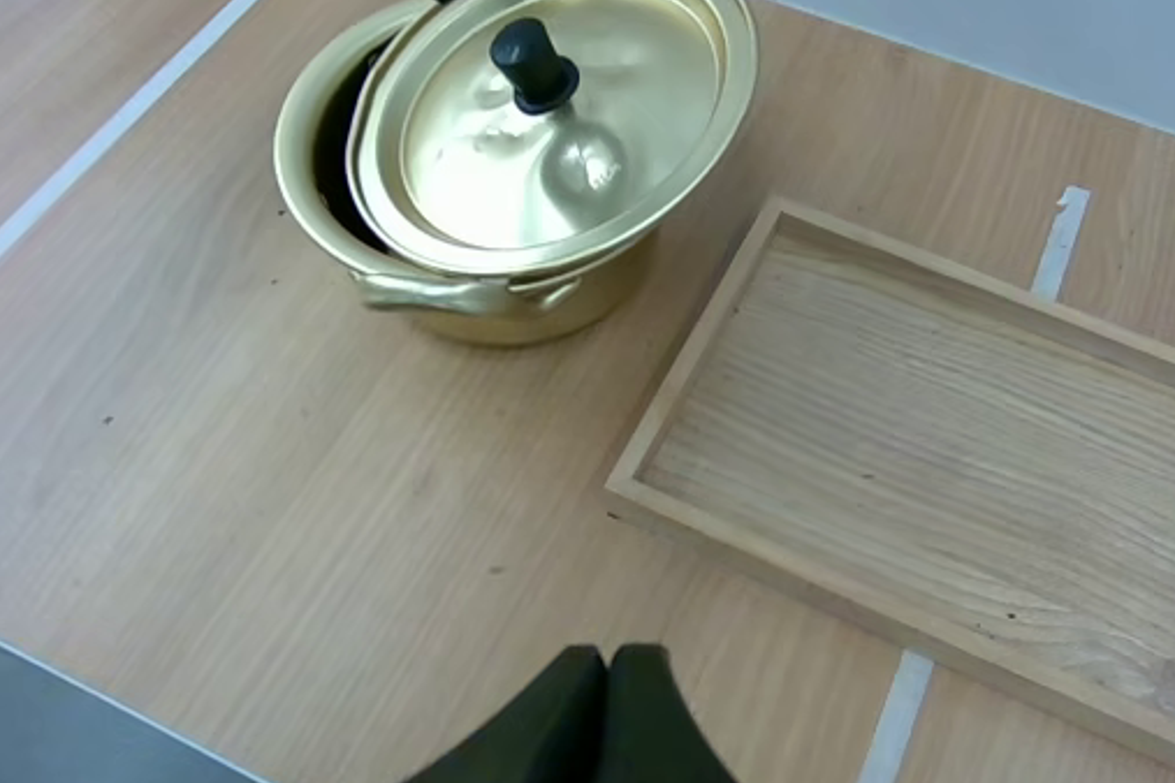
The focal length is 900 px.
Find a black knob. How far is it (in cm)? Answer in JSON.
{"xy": [541, 75], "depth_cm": 33.2}
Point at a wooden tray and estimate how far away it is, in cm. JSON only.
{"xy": [1076, 513], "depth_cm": 35.5}
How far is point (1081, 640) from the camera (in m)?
0.33
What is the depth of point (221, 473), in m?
0.36
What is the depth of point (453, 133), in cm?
34.4
